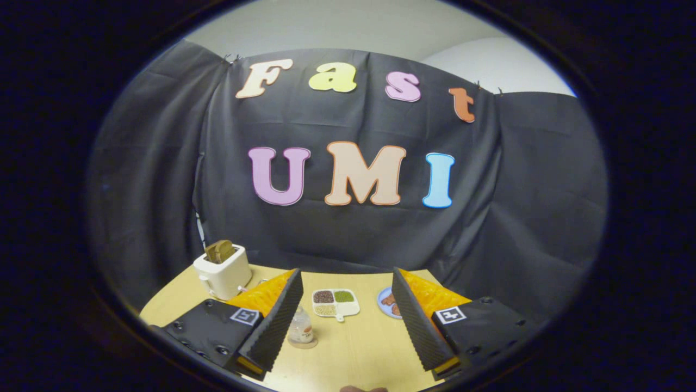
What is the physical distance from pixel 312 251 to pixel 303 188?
36.6cm

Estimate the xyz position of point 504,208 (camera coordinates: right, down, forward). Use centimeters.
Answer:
(83.8, 3.9, 71.5)

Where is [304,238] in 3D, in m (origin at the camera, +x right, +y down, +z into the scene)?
(-0.232, 0.200, 0.840)

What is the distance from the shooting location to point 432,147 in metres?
0.77

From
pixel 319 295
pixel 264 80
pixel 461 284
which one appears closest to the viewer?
pixel 319 295

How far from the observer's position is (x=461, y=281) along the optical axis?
0.89 m

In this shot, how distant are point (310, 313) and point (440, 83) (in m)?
1.36

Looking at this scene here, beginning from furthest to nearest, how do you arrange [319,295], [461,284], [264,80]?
[461,284] → [264,80] → [319,295]

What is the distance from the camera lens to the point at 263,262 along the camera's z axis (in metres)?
0.88

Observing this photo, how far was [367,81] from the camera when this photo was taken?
27.32 inches

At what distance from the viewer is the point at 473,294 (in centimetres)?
76.7

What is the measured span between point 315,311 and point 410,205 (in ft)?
2.13

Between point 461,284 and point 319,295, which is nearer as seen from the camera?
point 319,295

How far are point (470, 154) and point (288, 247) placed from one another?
3.643 feet

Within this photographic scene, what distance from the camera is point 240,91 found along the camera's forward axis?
26.52 inches

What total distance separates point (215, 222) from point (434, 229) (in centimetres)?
122.6

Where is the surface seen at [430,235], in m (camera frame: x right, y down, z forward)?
(0.394, 0.188, 0.817)

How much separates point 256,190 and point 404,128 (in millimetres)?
796

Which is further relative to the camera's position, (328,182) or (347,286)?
(328,182)

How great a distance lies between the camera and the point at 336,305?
49.0cm

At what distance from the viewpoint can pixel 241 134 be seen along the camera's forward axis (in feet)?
2.43

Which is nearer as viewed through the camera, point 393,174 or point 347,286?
point 347,286

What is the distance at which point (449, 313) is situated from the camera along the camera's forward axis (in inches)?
2.42
